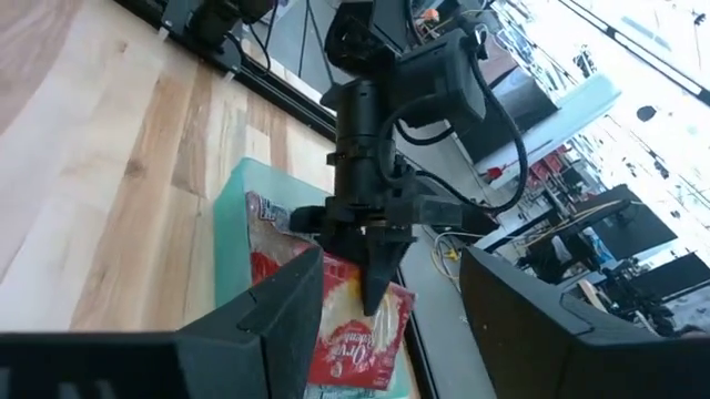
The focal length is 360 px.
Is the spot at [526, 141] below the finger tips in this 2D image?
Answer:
no
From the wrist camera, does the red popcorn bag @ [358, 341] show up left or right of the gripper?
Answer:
left
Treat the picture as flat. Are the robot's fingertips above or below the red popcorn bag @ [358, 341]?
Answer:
above
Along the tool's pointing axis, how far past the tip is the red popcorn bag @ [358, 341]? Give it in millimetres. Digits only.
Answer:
166
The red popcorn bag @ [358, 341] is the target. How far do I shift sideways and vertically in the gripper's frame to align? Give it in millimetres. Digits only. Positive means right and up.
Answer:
(-13, -176)
